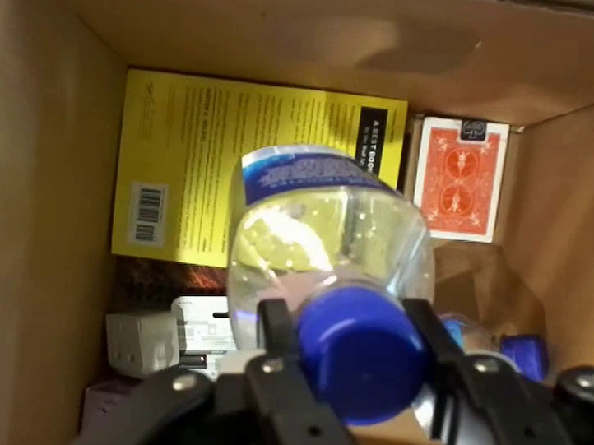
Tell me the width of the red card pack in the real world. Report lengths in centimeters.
6.7 cm
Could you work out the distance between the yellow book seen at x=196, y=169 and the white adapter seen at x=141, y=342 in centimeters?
13.6 cm
